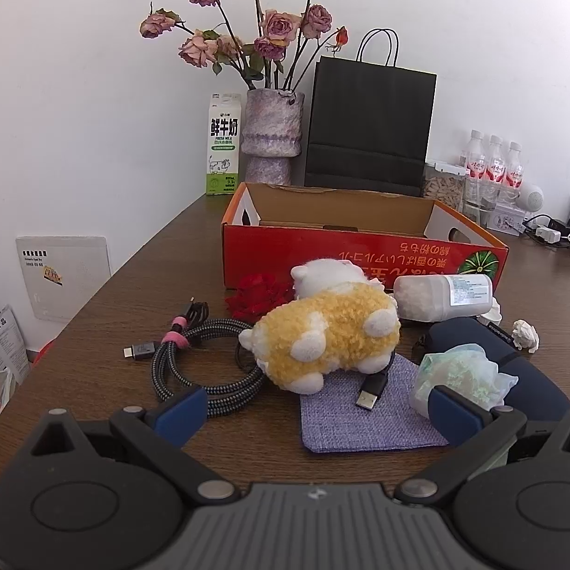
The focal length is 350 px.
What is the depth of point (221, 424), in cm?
20.9
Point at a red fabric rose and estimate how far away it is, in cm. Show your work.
Pixel: (260, 294)
Edge pixels: (230, 311), (277, 282)
Size in pixels = sqrt((277 - 230)^2 + (311 - 282)^2) = 55 px
True size: about 5.0 cm
Depth = focal length * true size / size in pixels = 350 * 5.0 / 55 = 31.8 cm
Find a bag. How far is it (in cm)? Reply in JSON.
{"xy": [371, 114], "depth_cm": 64.6}
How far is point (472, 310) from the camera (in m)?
0.311
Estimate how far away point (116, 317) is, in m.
0.294
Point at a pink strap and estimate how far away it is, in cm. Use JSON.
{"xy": [172, 336], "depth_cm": 25.1}
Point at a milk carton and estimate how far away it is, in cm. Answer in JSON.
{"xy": [224, 116], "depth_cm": 64.9}
